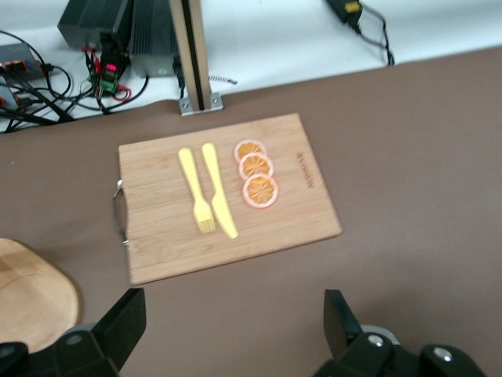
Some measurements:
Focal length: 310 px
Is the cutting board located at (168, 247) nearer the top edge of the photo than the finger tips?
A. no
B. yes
B.
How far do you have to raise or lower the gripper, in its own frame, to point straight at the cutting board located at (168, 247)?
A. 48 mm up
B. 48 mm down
B.
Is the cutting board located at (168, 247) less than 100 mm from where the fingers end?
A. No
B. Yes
A.
